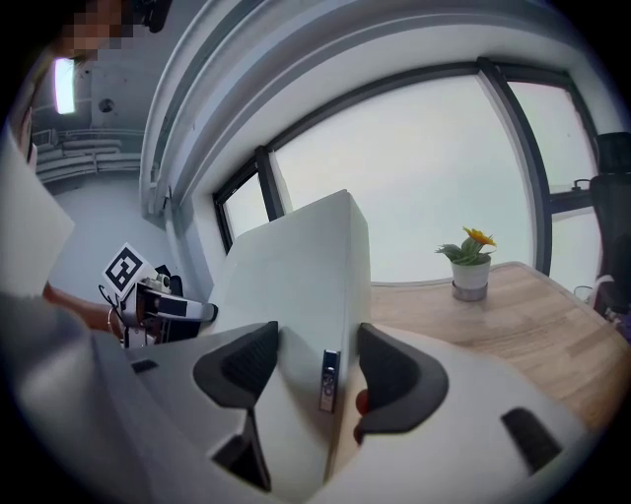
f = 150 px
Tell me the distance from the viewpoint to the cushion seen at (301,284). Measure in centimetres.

~10.6 cm.

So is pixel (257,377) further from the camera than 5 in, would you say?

No.

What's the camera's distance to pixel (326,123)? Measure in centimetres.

~82.7 cm.

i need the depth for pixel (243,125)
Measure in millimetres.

~731 mm.

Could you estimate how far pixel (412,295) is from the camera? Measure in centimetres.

~40.6 cm.

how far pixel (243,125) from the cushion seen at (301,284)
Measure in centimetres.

~113.4 cm.

